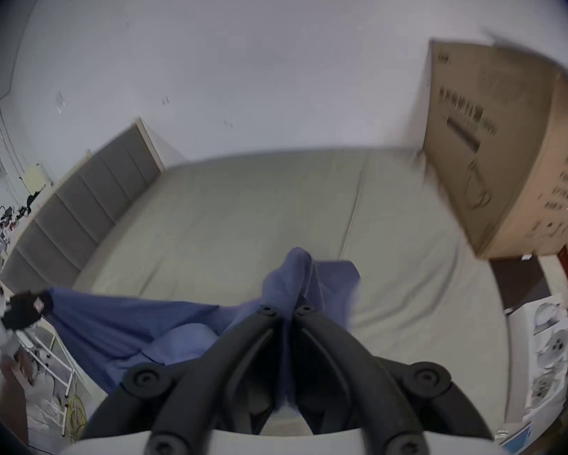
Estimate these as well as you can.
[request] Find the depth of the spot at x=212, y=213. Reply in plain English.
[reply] Seen from the camera, the spot at x=212, y=213 lies at a depth of 26.2 inches.
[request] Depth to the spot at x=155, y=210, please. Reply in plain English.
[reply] The photo places the spot at x=155, y=210 at a depth of 30.5 inches.
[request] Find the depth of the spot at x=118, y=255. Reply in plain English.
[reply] Looking through the camera, the spot at x=118, y=255 is about 24.5 inches away.
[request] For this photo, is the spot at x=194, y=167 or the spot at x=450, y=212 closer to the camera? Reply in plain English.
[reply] Comparing the spot at x=194, y=167 and the spot at x=450, y=212, the smaller distance from the camera belongs to the spot at x=450, y=212.
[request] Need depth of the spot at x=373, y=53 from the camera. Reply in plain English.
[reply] The spot at x=373, y=53 appears at a camera distance of 19.9 inches.
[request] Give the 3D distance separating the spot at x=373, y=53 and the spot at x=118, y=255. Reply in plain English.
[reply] Between the spot at x=373, y=53 and the spot at x=118, y=255, the distance is 50.3 inches.
